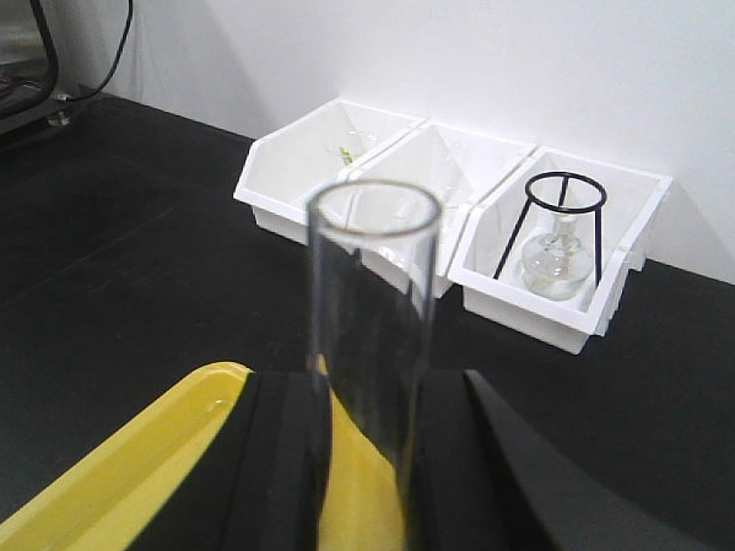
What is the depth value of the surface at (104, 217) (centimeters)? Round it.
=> 86
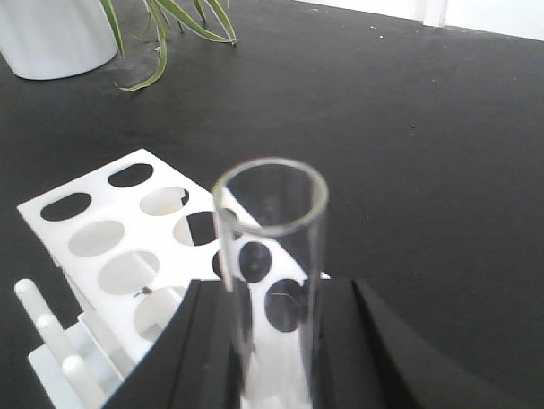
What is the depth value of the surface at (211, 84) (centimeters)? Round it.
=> 54
